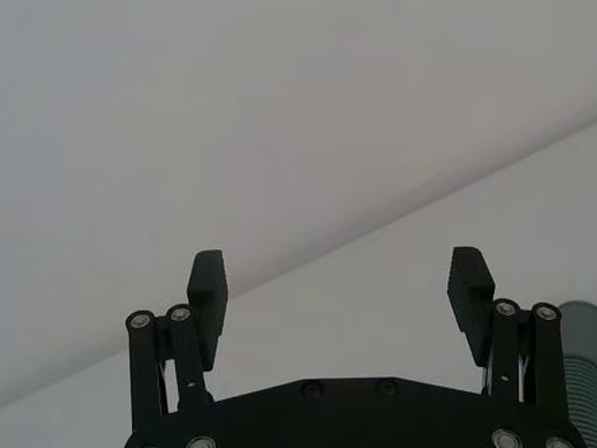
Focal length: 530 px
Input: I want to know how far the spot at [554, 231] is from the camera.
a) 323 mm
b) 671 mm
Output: a)
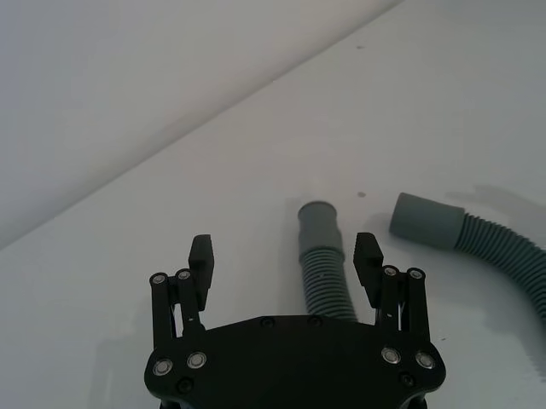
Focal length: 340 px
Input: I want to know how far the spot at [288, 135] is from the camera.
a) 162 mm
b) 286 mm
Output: b)
